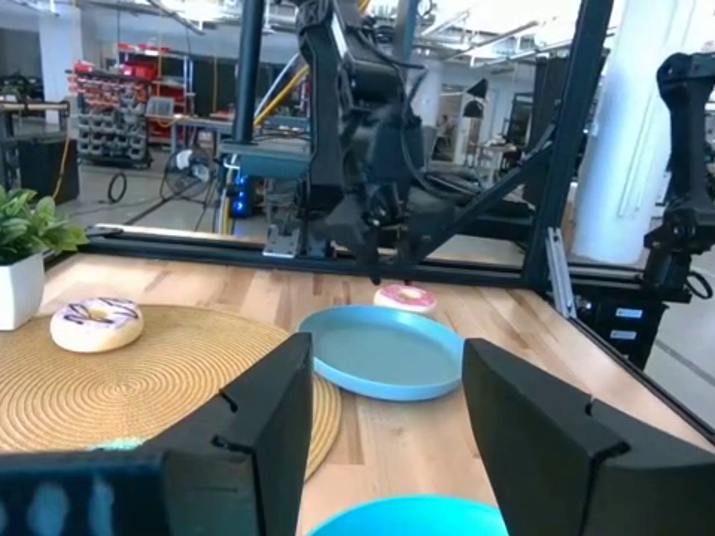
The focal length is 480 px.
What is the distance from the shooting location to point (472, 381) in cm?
10.0

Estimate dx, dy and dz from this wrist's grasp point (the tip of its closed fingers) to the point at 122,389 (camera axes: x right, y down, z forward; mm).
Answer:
(-206, 82, 291)

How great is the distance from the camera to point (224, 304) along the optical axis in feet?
1.892

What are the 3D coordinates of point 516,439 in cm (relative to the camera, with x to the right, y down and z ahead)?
(2.7, 2.9, 8.2)

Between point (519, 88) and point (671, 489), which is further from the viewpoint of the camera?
point (519, 88)

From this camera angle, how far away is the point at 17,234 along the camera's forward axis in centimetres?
44.8

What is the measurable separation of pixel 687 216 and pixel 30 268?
2.809 feet

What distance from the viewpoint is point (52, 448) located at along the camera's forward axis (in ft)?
1.068

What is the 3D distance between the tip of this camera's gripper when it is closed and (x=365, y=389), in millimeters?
326

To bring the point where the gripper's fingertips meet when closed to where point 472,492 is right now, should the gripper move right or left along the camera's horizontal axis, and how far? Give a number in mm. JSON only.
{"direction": "right", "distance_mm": 73}

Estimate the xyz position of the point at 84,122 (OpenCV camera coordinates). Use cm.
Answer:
(-232.8, -123.6, 405.1)

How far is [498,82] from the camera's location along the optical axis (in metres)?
3.990

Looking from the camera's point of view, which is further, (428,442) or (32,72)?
(32,72)

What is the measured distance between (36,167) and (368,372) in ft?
11.917

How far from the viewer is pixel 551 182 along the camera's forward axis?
2.402 ft

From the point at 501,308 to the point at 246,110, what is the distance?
21.82 inches

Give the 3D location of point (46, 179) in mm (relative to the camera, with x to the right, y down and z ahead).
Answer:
(-2174, -620, 3322)

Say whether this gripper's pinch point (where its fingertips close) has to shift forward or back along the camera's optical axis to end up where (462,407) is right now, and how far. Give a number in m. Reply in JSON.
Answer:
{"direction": "forward", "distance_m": 0.326}

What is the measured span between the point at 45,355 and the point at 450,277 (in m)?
0.534

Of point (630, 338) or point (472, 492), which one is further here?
point (630, 338)

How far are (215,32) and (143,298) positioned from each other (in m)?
4.229

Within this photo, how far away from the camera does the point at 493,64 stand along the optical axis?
4.000 meters

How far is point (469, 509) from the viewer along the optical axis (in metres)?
0.271

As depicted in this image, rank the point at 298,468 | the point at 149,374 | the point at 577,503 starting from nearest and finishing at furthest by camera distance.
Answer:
the point at 577,503
the point at 298,468
the point at 149,374

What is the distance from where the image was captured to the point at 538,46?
381.8cm

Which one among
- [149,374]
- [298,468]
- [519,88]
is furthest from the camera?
[519,88]

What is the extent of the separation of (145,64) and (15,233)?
4.238 m
